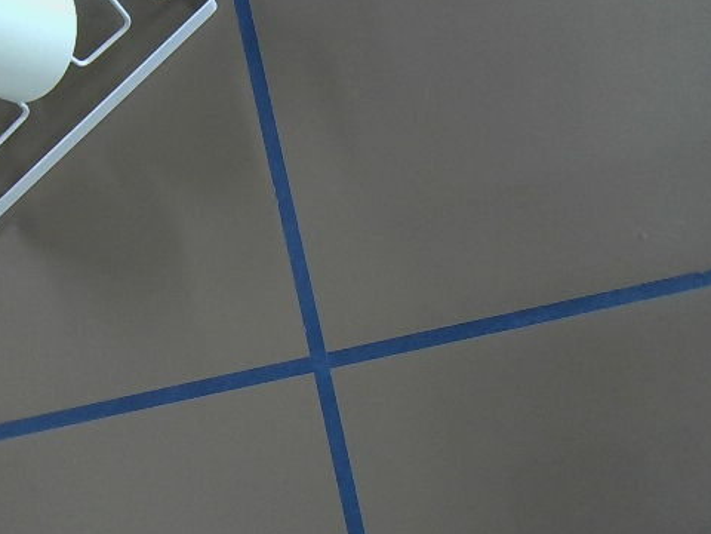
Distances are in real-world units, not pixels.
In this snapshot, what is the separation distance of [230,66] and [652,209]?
275mm

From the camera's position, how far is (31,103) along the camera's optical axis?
1.419 ft

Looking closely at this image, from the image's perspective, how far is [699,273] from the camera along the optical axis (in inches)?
16.46

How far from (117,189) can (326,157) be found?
133 mm

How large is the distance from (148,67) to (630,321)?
0.335 meters

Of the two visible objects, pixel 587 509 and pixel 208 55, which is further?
pixel 208 55

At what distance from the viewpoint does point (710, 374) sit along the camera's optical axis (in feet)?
1.352

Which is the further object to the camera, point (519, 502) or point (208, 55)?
point (208, 55)

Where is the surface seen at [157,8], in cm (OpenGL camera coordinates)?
(-12.7, 16.6, -43.6)

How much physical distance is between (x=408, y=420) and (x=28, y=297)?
0.808ft

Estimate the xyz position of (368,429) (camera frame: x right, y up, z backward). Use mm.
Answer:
(7, -96, -412)

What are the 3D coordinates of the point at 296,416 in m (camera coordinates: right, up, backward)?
(-0.035, -0.089, -0.413)

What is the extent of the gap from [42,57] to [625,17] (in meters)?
0.343

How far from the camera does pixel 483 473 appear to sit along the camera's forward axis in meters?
0.408

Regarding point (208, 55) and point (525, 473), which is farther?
point (208, 55)

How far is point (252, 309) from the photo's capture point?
1.378 feet

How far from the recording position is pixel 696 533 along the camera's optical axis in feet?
1.323

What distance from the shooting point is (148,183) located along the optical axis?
1.407 ft

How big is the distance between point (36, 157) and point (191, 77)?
11.2 centimetres

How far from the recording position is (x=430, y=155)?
16.85 inches

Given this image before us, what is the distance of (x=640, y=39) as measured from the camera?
1.421 feet
